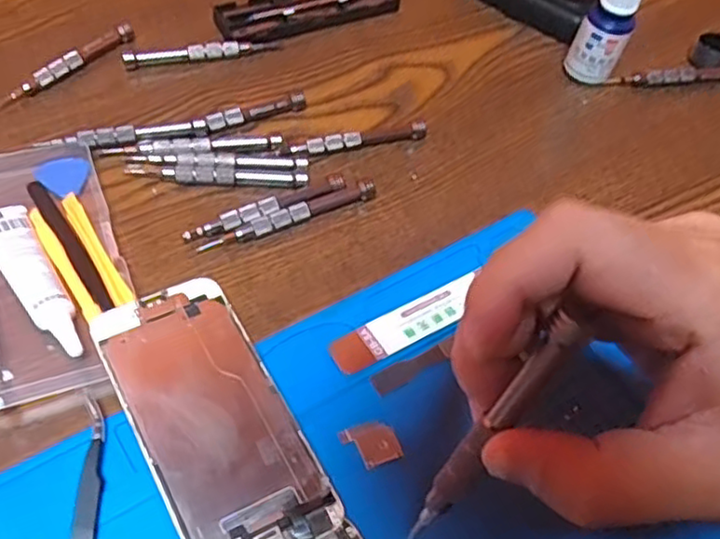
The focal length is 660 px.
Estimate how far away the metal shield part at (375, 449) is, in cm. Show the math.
Edges: (343, 444), (389, 426)
True span across the line of sight ~ 2.2 cm
Apparent span = sqrt((389 - 343)**2 + (444 - 426)**2) = 49 px
Distance from the camera = focal length * true span / apparent span = 660 * 2.2 / 49 = 29.6 cm
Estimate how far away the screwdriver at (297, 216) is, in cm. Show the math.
Edges: (196, 247), (373, 183)
True span across the line of sight ~ 10.2 cm
Apparent span = sqrt((373 - 196)**2 + (247 - 183)**2) = 188 px
Distance from the camera = focal length * true span / apparent span = 660 * 10.2 / 188 = 35.8 cm
